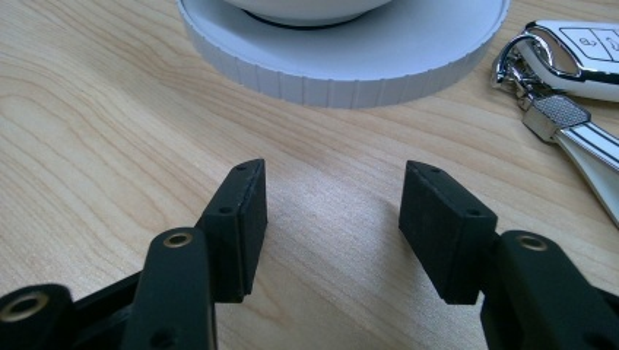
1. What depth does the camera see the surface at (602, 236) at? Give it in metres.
0.106 metres.
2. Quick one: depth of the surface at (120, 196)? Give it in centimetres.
11.3 centimetres.
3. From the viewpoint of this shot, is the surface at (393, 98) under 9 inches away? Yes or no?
Yes.
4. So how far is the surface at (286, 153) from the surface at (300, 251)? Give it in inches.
1.5 inches.
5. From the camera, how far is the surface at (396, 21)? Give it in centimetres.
14.2 centimetres.
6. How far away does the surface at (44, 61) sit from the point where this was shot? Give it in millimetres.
147 millimetres.
